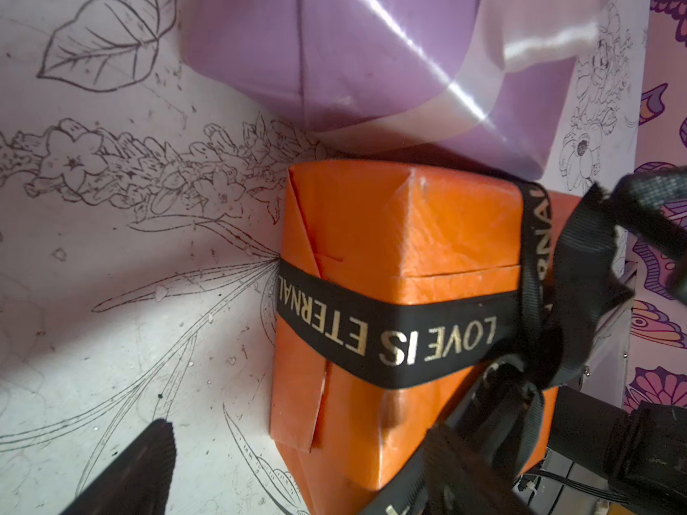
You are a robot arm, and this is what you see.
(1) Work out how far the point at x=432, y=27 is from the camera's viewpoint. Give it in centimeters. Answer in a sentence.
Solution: The point at x=432, y=27 is at a depth of 8.9 cm.
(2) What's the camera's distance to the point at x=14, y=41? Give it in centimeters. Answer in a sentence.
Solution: The z-distance from the camera to the point at x=14, y=41 is 8.9 cm.
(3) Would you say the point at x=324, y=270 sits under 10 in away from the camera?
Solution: Yes
